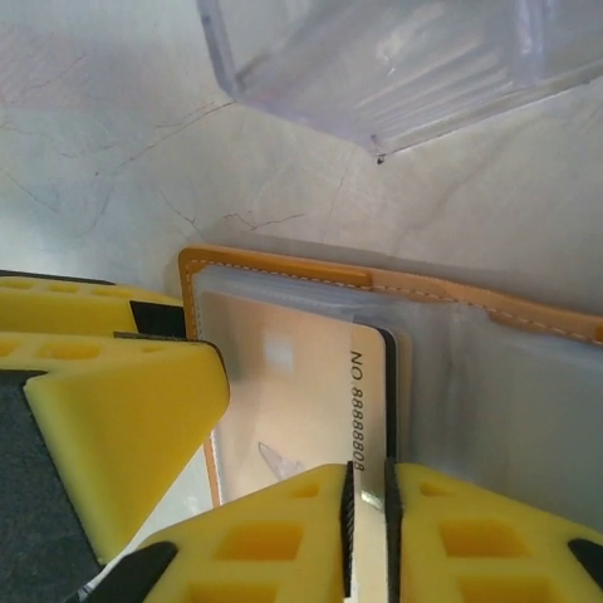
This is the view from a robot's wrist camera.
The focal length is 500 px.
The arm's lateral step to align the jaws with the orange card holder at (530, 324) is 1in right.
Relative to my fingers, the pale gold card at (292, 377) is on my left.
For pointing at the orange card holder at (530, 324), the required shift in the wrist image is up.
